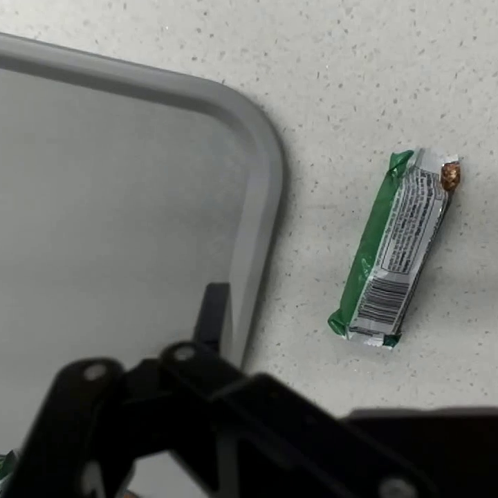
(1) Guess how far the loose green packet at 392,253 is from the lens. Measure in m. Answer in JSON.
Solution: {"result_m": 0.309}
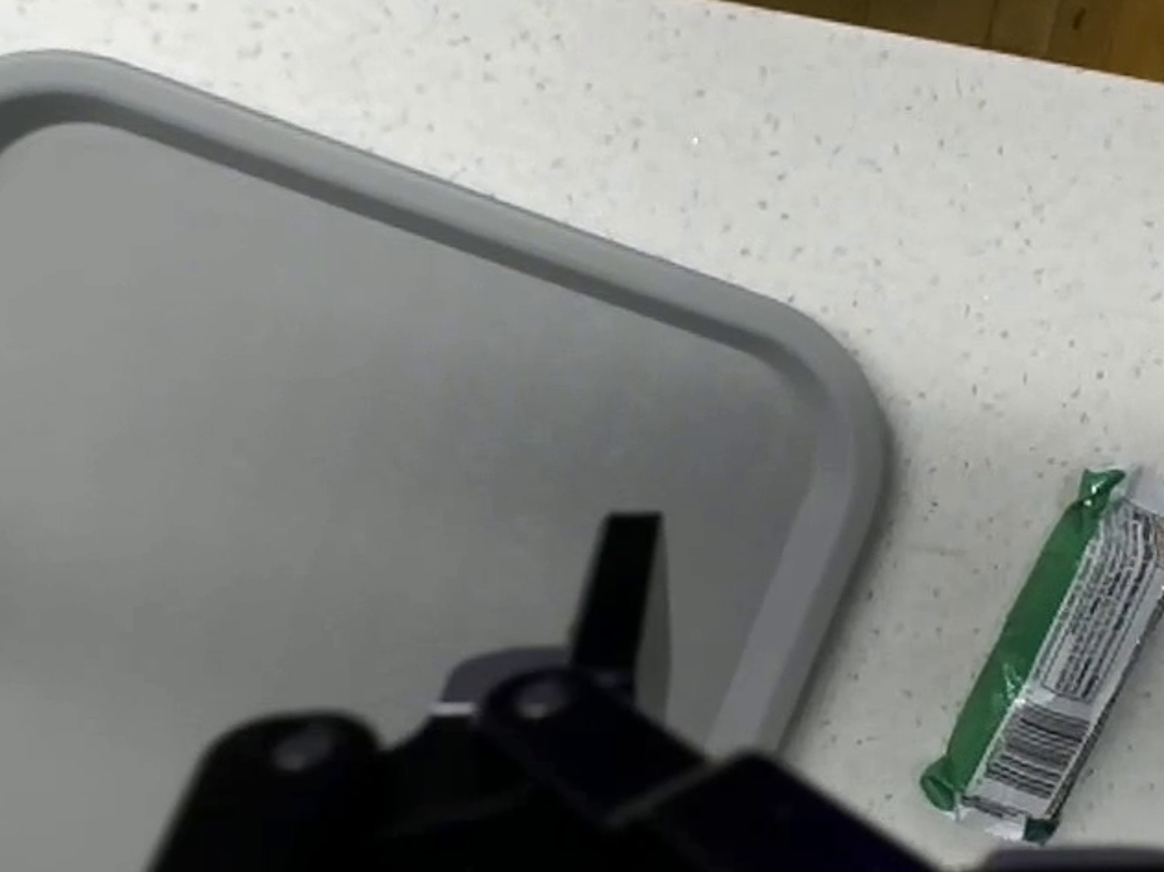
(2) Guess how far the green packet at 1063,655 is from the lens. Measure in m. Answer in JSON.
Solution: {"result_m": 0.430}
